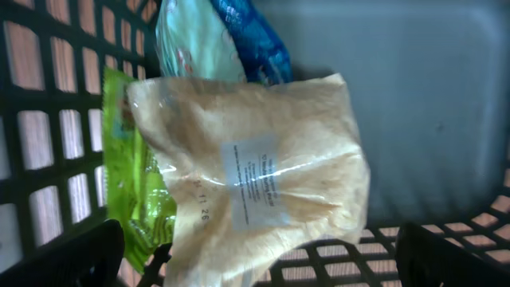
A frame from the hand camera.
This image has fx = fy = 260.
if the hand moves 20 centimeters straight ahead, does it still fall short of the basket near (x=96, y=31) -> no
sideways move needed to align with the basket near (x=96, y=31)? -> 10.0 centimeters left
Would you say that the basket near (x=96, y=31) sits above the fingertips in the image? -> yes
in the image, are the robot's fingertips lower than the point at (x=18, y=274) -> no
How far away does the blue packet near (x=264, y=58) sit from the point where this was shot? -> about 21.8 centimeters
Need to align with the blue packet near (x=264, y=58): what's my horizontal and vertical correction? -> 0.8 centimeters right; 4.1 centimeters up
